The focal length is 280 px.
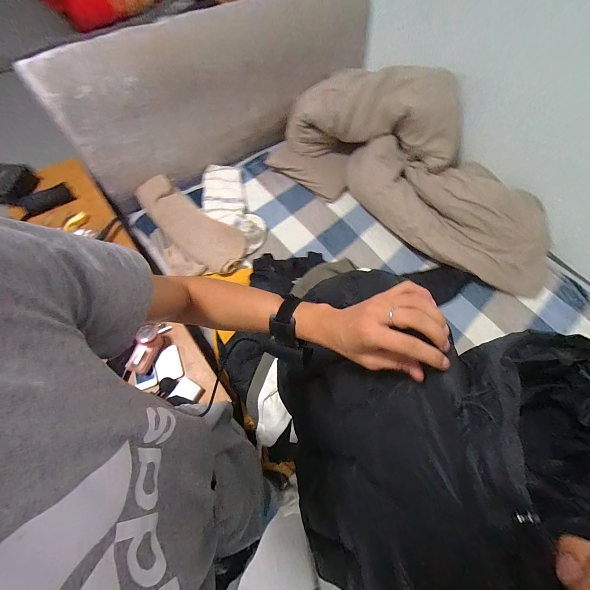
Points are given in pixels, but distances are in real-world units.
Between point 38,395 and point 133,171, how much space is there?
1.369 meters

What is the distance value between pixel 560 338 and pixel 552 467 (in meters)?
0.174

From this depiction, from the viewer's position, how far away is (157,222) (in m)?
1.222

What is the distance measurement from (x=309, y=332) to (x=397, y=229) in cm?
103.5

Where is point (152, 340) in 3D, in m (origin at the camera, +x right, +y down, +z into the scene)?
(-0.411, 0.131, 0.799)

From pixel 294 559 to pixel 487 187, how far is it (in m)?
1.766

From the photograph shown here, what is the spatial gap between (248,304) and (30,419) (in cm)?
24.5

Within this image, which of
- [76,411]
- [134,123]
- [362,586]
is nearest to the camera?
[76,411]

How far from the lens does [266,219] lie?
1.383 metres

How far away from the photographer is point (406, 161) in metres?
1.230

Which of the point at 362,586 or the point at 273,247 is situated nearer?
the point at 362,586

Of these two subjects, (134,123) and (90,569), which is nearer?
(90,569)

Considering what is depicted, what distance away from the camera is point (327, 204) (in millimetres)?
1354

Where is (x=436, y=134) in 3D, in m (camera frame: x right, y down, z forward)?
(0.583, -0.659, 1.140)

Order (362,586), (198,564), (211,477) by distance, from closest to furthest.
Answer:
(198,564), (211,477), (362,586)

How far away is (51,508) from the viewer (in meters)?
0.149

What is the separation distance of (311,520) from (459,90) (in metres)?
1.529

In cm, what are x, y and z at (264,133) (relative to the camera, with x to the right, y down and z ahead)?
(-16.2, -84.6, 145.7)

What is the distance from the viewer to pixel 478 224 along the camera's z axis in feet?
3.809

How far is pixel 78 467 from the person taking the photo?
17.0cm

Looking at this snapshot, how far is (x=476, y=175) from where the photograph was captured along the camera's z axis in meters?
1.227

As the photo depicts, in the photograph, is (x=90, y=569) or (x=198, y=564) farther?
(x=198, y=564)

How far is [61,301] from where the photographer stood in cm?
20.1
